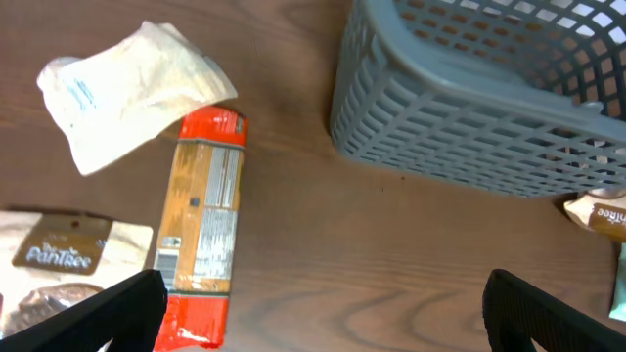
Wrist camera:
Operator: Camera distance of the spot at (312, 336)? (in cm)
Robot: 39 cm
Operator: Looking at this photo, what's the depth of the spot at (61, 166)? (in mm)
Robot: 380 mm
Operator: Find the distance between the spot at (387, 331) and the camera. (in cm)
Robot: 42 cm
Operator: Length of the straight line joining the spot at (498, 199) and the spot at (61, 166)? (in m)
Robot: 0.62 m
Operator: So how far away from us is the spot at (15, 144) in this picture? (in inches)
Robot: 15 in
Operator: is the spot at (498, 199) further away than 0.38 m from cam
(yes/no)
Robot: yes
